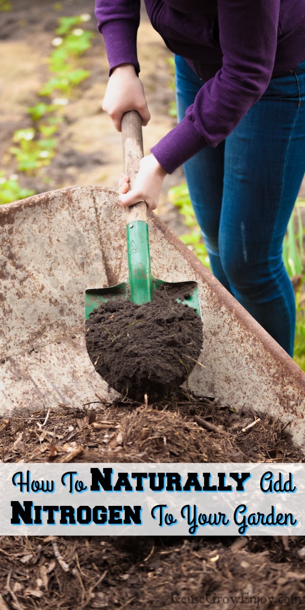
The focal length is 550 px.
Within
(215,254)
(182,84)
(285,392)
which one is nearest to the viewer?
(285,392)

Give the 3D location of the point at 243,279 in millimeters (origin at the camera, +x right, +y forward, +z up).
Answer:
(247, 1489, 68)

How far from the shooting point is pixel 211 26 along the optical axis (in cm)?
114

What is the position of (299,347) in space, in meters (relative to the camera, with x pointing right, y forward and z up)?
(0.55, 2.04, -0.16)

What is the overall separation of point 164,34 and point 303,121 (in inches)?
14.9

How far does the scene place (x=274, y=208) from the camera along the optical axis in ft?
4.52

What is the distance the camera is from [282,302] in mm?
1545

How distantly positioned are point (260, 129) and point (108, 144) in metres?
2.41

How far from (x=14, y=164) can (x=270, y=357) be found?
2692 mm

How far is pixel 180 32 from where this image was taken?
1192 mm

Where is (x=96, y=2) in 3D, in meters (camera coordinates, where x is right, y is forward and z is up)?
(-0.15, 1.45, 0.80)

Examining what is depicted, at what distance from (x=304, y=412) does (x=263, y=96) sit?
730mm

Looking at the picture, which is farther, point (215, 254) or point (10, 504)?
point (215, 254)

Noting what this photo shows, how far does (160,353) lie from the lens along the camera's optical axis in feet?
3.82

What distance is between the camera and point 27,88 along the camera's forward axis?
13.5 feet

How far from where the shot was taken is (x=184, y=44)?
1255 millimetres

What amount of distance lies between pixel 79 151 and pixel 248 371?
2.55 meters

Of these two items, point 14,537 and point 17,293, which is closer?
point 14,537

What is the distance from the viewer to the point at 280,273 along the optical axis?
1522 mm

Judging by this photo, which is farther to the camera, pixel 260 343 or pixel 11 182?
pixel 11 182

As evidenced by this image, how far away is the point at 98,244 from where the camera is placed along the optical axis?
1.63 m

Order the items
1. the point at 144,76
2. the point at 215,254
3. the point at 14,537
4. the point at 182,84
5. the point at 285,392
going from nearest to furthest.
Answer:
the point at 14,537
the point at 285,392
the point at 182,84
the point at 215,254
the point at 144,76

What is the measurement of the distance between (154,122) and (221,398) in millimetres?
2674
